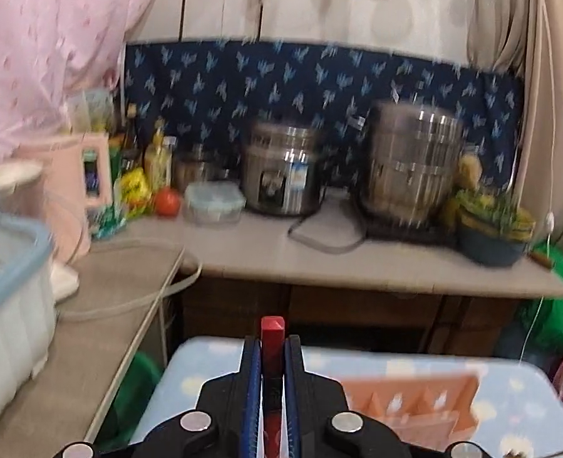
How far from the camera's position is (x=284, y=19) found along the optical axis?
4.091 ft

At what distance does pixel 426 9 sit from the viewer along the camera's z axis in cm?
122.5

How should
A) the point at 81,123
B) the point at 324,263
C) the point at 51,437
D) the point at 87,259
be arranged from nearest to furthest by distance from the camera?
1. the point at 51,437
2. the point at 87,259
3. the point at 324,263
4. the point at 81,123

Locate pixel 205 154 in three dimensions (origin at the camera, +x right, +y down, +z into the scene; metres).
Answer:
(-0.254, -0.249, 1.254)

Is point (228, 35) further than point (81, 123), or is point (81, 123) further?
point (228, 35)

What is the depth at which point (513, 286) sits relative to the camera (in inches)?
34.06

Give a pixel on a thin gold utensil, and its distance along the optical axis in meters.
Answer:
[552,453], 0.400 meters

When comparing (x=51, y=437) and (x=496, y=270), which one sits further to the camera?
(x=496, y=270)

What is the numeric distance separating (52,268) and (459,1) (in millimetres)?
1595

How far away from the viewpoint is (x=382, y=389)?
0.39 meters

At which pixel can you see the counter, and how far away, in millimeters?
[95, 340], 503 millimeters

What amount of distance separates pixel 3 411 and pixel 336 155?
124.0cm

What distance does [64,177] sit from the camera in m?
0.65

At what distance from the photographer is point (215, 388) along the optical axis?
90 millimetres

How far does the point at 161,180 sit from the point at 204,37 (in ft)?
1.87

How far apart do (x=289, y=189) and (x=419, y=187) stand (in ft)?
1.17

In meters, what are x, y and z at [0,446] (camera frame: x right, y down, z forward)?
(-0.315, 0.240, 0.294)

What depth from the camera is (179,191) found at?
47.49 inches

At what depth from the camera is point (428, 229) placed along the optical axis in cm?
103.9
